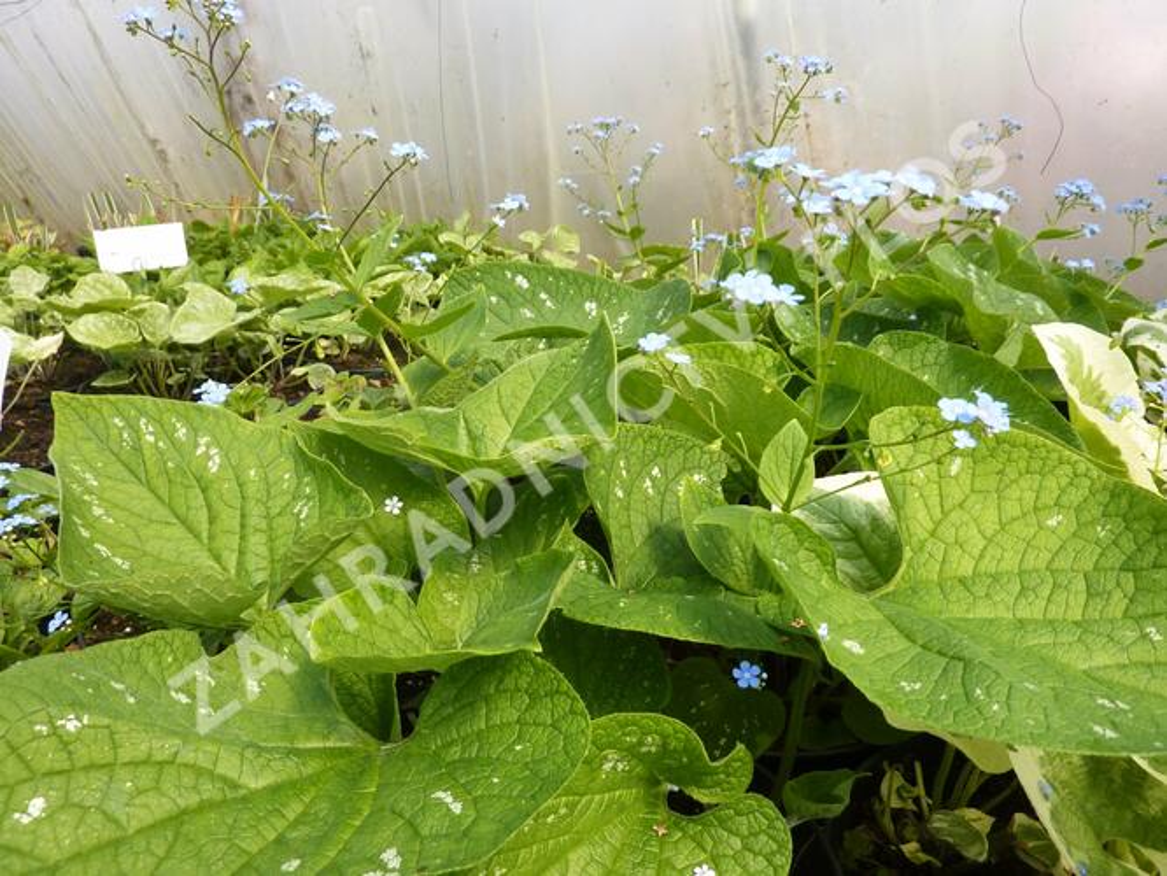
I'm checking: the large green leaf at (188, 507) further than 6 inches from the camera? True or false?
Answer: true
In this image, is the plastic label tag at (141, 247) over 80 inches away from the camera? True or false?
Answer: false
What's the distance from my viewpoint to the cluster of blue flowers at (759, 289)? No need to be exact.
Answer: 13 inches
Of point (389, 535) and point (6, 692), which lies nearer to the camera?
Answer: point (6, 692)
Compare the depth of point (892, 437) and point (608, 104); which is closer to the camera?
Answer: point (892, 437)
